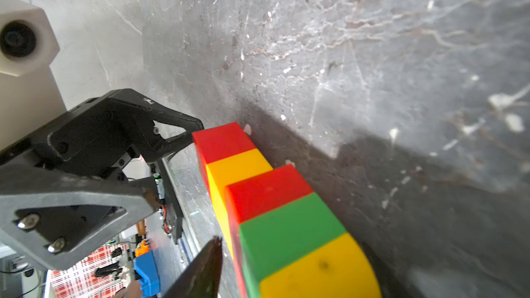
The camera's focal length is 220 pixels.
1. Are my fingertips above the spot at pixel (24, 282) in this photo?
yes
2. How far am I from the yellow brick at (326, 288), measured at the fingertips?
1.4 inches
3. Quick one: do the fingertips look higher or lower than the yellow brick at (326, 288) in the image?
higher
